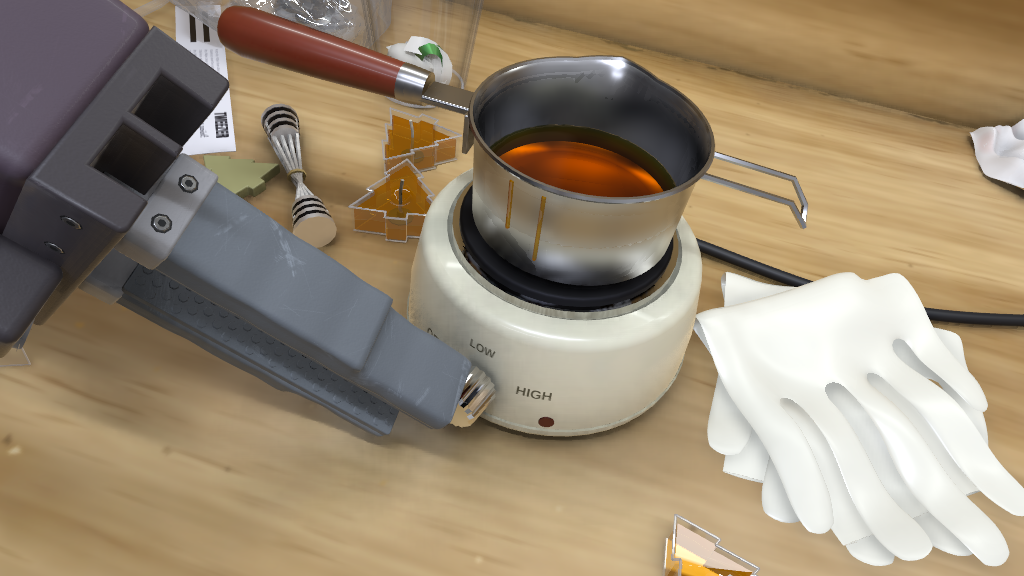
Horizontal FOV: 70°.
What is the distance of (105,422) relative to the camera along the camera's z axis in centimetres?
27.2

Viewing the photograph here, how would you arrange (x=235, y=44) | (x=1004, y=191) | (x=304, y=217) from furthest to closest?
(x=1004, y=191), (x=304, y=217), (x=235, y=44)

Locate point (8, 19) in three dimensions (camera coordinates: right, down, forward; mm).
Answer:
(-100, -53, 145)

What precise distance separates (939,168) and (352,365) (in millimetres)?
404

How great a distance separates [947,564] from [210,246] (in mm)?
275

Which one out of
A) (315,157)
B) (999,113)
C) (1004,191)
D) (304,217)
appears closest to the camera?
(304,217)

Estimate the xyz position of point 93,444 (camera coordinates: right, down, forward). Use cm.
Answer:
(-15.2, 5.7, 26.6)

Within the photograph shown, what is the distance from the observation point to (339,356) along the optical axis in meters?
0.206

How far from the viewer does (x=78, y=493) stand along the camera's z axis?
0.253 metres

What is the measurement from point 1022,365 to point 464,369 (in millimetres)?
276

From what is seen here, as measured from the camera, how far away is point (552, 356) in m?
0.253

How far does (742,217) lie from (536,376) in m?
0.193

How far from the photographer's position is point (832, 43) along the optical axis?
1.570ft

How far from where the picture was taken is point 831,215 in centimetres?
40.7

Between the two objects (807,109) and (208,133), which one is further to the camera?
(807,109)

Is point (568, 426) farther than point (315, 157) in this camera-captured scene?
No

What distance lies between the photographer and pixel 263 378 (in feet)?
0.801

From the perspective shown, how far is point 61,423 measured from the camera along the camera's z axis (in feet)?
0.887

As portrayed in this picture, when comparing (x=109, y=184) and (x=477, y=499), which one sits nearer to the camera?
(x=109, y=184)

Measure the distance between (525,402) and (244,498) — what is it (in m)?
0.105

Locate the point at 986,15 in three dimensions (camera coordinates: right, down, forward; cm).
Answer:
(28.6, -16.4, 44.2)

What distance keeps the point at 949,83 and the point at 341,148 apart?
1.272 feet

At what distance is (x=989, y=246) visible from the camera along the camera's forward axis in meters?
0.403
